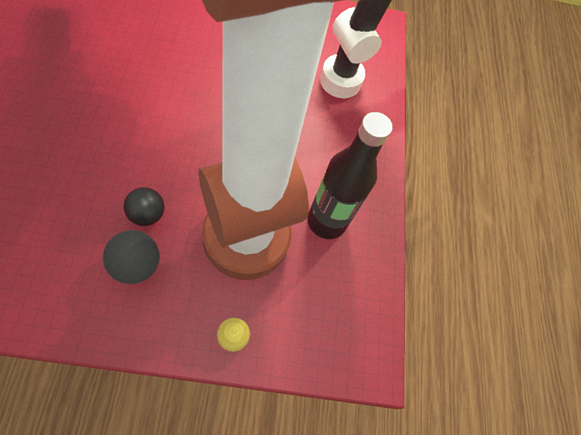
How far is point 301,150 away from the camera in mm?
707

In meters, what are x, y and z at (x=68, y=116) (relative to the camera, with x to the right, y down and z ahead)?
(-0.328, -0.149, 0.673)

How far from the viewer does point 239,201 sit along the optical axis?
462mm

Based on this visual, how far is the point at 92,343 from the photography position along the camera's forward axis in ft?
1.792

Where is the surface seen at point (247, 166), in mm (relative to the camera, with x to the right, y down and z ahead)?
(-38, -45, 399)

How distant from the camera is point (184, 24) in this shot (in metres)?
0.782

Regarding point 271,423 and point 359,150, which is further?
point 271,423

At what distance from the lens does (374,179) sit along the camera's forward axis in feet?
1.730

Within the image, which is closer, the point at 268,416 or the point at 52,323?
the point at 52,323

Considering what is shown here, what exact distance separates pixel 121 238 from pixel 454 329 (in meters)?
1.046

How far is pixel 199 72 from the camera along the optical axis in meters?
0.743

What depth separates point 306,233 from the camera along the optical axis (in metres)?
0.649

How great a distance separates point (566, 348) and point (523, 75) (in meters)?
1.042

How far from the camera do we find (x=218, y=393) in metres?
1.133

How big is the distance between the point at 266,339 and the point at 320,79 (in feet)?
1.431

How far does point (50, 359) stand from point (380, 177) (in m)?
0.510

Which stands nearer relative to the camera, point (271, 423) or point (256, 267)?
point (256, 267)

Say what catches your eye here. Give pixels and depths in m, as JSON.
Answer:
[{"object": "ball", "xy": [143, 207], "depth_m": 0.578}, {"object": "bottle", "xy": [349, 179], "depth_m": 0.513}]
